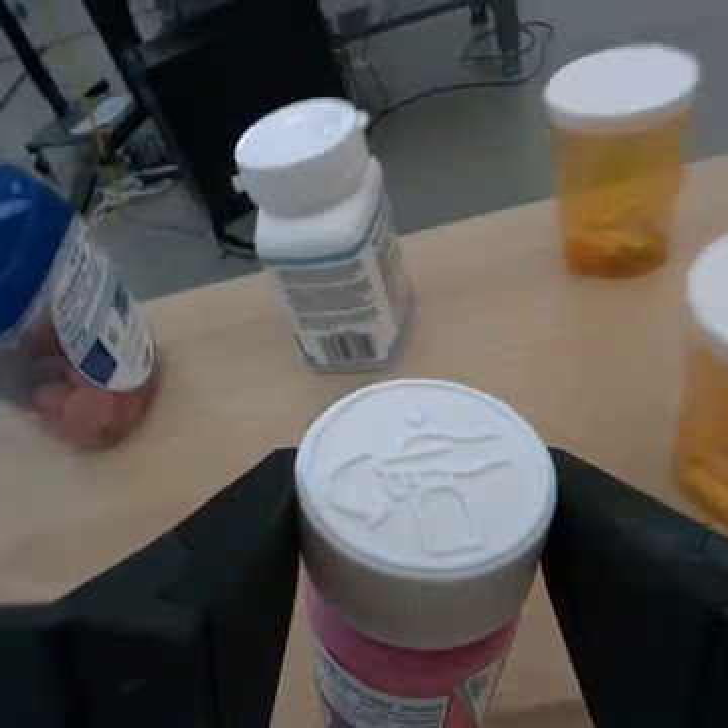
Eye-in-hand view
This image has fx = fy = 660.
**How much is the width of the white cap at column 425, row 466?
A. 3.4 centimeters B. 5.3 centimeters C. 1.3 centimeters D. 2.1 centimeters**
A. 3.4 centimeters

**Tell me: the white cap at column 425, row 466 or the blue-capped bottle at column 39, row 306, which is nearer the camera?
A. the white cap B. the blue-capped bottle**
A. the white cap

